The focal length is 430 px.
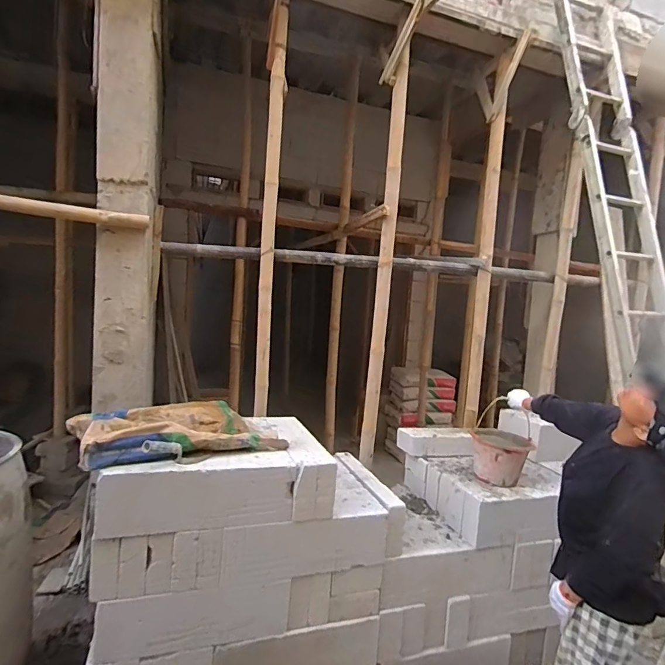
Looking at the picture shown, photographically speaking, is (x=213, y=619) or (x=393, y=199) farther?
(x=393, y=199)

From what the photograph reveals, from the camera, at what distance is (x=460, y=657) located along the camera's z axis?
1767mm

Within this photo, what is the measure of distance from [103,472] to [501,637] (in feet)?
5.729

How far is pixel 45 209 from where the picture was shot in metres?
1.922

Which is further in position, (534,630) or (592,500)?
(534,630)

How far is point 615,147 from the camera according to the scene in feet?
7.547

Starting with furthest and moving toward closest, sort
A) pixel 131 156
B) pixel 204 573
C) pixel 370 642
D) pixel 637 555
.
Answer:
pixel 131 156 > pixel 370 642 > pixel 204 573 > pixel 637 555

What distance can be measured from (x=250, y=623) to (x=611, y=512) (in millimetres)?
1210

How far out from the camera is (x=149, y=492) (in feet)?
4.356

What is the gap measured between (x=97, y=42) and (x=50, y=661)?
272.2 cm

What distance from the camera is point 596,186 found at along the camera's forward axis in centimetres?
216.4

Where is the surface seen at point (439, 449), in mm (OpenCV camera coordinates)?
(545, 595, 2177)

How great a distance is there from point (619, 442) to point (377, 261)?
55.60 inches

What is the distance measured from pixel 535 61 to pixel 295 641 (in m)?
2.966

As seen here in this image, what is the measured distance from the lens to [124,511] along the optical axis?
1309 mm

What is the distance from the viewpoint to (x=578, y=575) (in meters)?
1.248

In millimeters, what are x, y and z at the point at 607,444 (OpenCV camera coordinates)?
(840, 340, 1310)

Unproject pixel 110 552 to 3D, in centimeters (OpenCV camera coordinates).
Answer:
(-67.6, 67.1, 130.7)

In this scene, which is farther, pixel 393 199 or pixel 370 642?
pixel 393 199

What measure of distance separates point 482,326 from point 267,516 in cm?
169.3

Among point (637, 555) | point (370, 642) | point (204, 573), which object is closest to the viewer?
point (637, 555)

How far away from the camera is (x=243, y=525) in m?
1.442

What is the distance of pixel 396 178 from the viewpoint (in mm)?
2234
